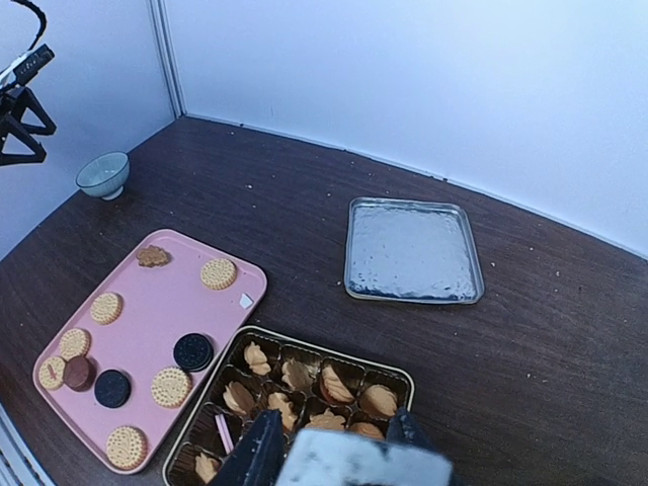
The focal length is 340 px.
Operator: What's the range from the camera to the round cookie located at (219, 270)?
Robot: The round cookie located at (219, 270) sits about 17.1 inches away.
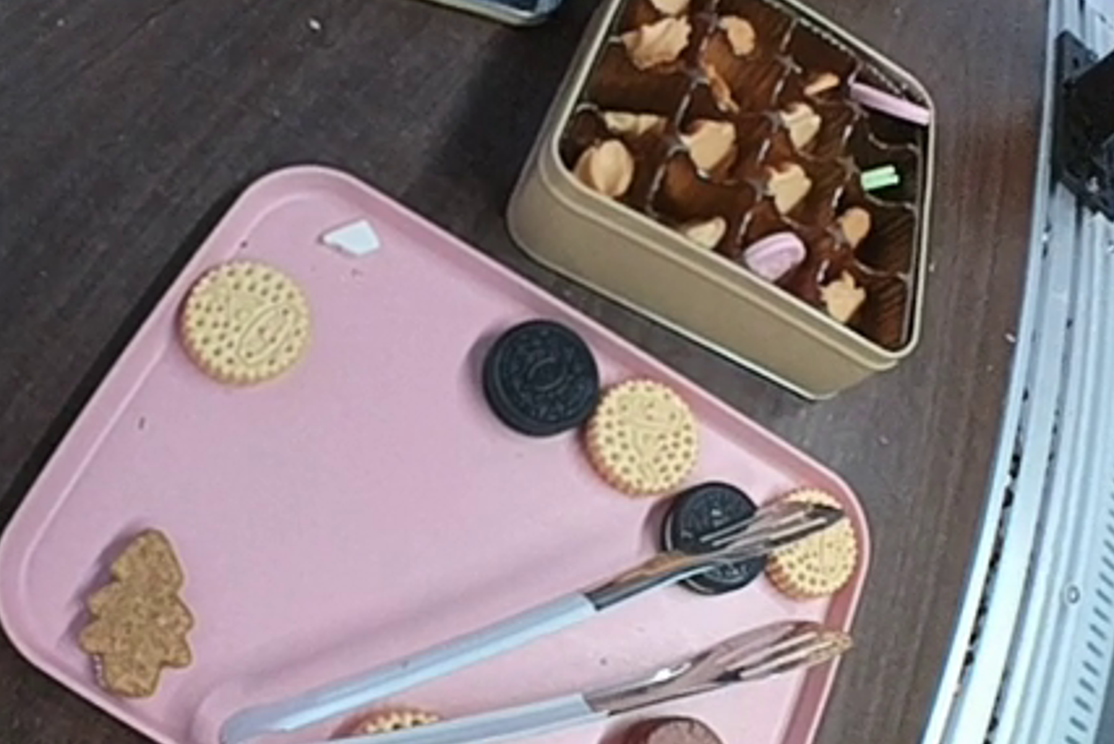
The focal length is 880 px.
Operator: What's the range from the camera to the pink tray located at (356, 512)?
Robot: The pink tray located at (356, 512) sits about 12.2 inches away.
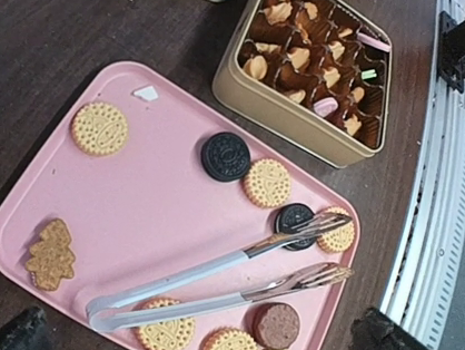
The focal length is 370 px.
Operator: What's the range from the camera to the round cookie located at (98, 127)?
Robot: The round cookie located at (98, 127) sits about 12.2 inches away.
